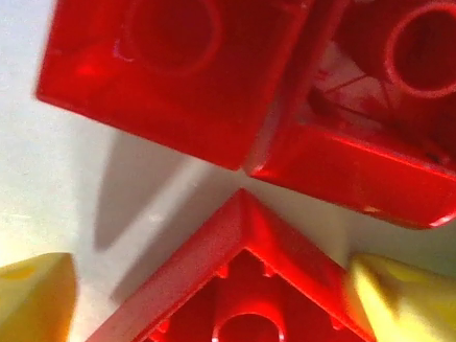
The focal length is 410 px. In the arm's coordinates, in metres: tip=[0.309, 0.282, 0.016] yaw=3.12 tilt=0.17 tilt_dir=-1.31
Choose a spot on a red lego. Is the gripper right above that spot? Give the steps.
Red lego: pixel (229, 305)
Where the gripper would land: (211, 274)
Offset right in the picture ≈ 0.004 m
Offset up in the picture ≈ 0.004 m
Picture right, in the arm's axes = (cos(yaw), sin(yaw)) = (cos(3.12), sin(3.12)) = (-1.000, 0.022)
Picture up, in the arm's axes = (-sin(yaw), cos(yaw)) = (-0.022, -1.000)
Move = offset right * picture right + offset up * picture up = 0.004 * (-1.000, 0.022) + 0.004 * (-0.022, -1.000) = (-0.004, -0.004) m
New position = tip + move = (0.309, 0.282) + (-0.004, -0.004) = (0.305, 0.278) m
Distance to move = sqrt((-0.004)^2 + (-0.004)^2) = 0.006 m
Lined up (within 0.02 m)? 0.006 < 0.02, so yes
